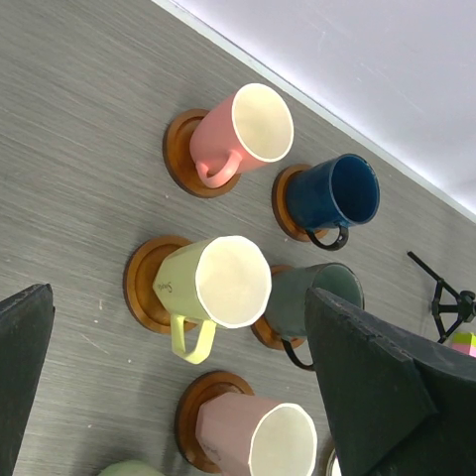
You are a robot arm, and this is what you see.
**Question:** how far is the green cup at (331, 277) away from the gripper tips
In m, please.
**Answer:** 0.39 m

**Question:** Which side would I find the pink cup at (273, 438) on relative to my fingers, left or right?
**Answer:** Right

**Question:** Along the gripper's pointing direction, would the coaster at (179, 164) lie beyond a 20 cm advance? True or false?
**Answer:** True

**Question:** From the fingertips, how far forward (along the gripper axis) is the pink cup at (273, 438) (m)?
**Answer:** 0.04 m

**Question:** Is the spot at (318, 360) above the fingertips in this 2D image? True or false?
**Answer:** False

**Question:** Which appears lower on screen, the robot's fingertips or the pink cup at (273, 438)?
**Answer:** The pink cup at (273, 438)

